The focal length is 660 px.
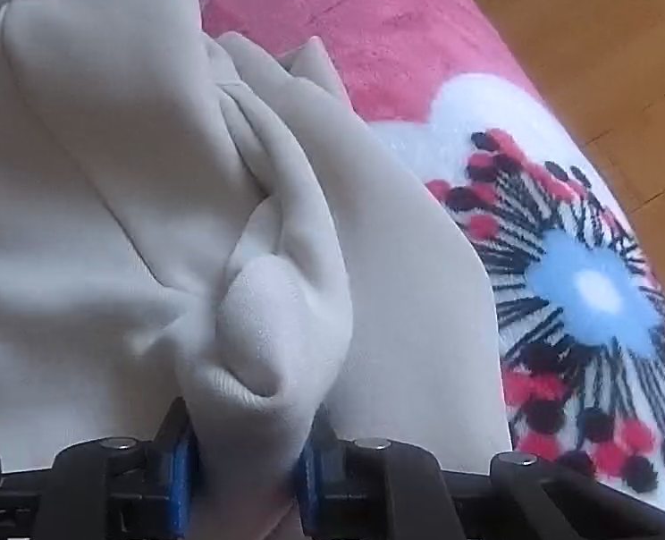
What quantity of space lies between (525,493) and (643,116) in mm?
818

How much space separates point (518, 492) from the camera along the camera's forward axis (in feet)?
0.273

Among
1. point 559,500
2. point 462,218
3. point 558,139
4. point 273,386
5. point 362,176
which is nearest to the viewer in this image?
point 559,500

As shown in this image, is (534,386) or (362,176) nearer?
(362,176)

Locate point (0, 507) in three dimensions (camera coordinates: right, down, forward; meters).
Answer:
(-0.044, 0.033, 0.079)

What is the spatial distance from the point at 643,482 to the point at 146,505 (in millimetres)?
127

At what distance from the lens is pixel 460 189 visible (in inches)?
8.62

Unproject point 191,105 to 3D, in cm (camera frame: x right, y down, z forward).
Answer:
(-3.3, -4.0, 15.6)

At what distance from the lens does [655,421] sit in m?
0.165

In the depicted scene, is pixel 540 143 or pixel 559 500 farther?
pixel 540 143

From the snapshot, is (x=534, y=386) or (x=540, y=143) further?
(x=540, y=143)

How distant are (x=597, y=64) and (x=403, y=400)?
34.59 inches

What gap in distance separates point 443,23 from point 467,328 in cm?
20.3

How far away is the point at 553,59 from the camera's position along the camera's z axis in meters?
0.920

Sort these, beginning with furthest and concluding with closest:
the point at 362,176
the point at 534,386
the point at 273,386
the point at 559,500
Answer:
the point at 534,386 > the point at 362,176 > the point at 273,386 > the point at 559,500

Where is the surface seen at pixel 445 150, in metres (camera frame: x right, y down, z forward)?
(0.040, -0.041, 0.231)

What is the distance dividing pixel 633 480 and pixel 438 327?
7.3 cm

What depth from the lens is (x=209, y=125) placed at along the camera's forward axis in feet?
0.507

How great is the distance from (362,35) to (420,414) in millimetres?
209

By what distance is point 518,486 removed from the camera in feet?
0.279

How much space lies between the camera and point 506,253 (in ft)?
0.660

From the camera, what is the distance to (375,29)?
29.0 centimetres

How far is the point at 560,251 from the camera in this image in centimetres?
20.0
